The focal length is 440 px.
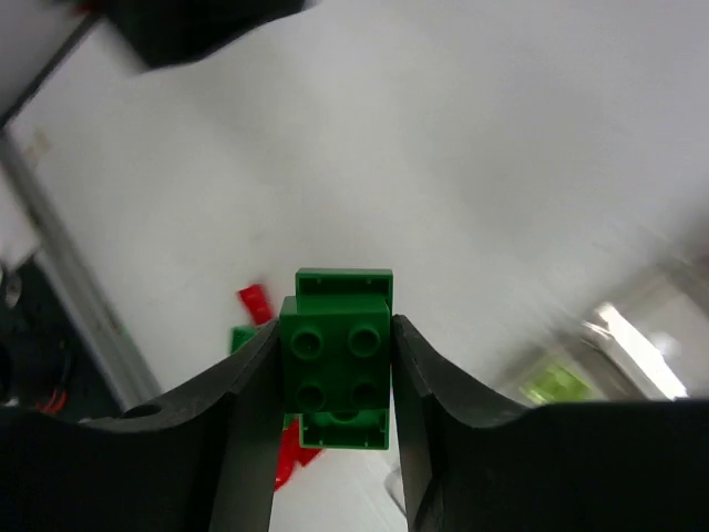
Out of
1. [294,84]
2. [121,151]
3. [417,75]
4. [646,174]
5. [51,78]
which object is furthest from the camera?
[51,78]

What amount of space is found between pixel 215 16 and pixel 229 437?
145 millimetres

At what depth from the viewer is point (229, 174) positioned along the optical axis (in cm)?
38.7

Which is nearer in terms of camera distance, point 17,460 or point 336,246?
point 17,460

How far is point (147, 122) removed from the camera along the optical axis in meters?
0.414

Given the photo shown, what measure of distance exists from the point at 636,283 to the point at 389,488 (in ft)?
0.771

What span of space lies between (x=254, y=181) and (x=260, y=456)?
0.314m

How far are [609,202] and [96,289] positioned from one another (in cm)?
45.1

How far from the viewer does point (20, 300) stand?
0.445 metres

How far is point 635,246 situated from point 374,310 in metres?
0.254

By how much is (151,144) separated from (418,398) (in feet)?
1.362

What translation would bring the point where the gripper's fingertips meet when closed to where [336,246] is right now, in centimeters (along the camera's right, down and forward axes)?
(-1.2, -3.8, 20.8)

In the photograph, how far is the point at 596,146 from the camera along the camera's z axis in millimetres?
306

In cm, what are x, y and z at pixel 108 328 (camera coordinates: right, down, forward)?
(-23.9, 5.7, 41.7)

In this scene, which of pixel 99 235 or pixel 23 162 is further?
pixel 23 162

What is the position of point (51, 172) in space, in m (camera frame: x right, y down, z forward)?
(-0.314, -0.100, 0.445)

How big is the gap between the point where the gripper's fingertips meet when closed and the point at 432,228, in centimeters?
20.4

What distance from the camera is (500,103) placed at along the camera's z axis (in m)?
0.325

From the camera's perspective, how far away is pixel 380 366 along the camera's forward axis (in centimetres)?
12.8

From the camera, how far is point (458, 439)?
46 millimetres

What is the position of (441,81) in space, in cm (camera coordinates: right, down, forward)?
(6.6, -14.5, 33.8)

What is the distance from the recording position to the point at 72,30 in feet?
1.659

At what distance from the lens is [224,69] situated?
39.2 centimetres

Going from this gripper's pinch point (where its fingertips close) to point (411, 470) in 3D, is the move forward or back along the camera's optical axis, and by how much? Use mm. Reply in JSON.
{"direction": "back", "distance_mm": 60}

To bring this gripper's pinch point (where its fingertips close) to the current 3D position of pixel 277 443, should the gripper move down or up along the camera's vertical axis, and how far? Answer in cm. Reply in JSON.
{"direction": "down", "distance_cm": 2.7}

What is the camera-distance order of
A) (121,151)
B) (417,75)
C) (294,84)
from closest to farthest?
(417,75) < (294,84) < (121,151)
